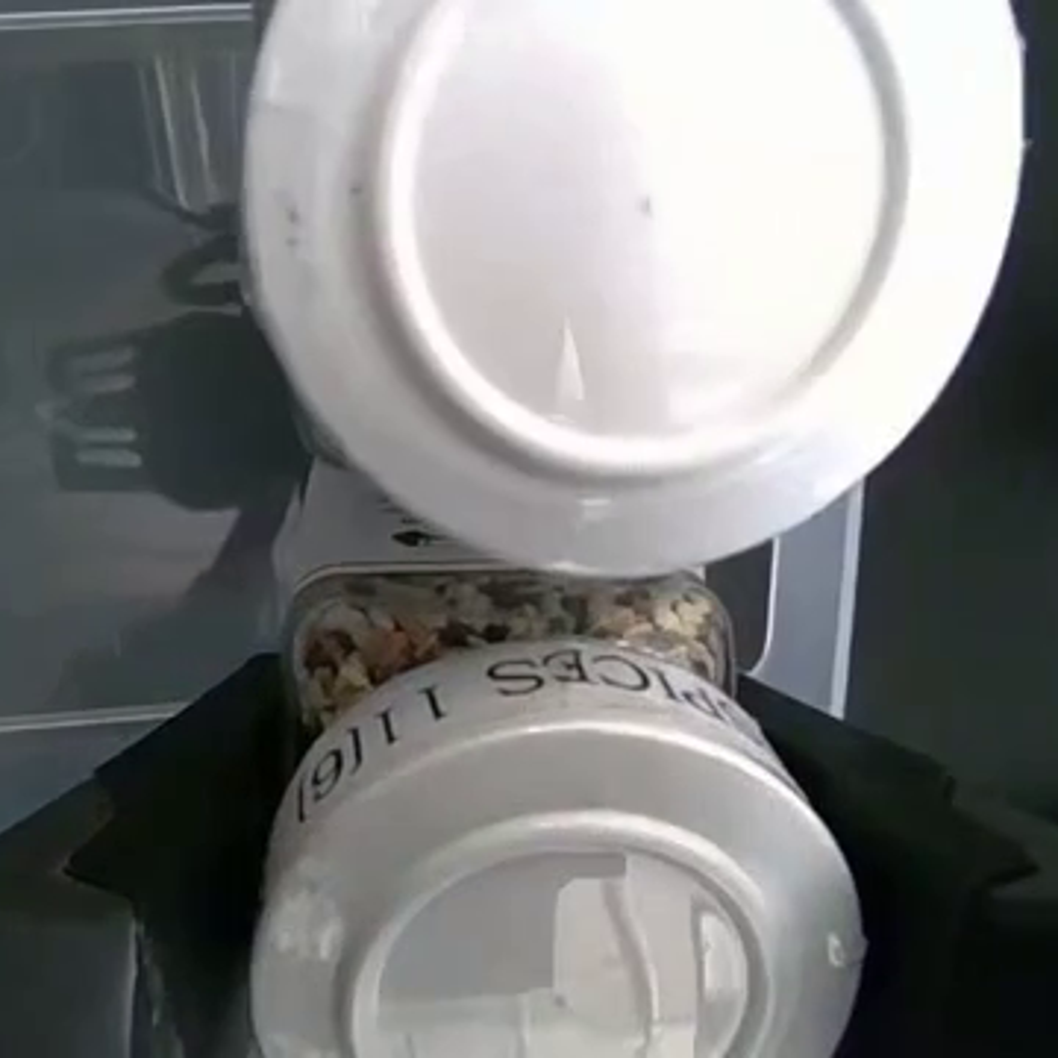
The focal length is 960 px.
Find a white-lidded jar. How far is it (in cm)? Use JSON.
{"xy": [627, 216], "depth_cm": 5.6}
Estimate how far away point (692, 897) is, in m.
0.067
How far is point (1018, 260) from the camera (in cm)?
18.8
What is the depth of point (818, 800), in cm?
7.6
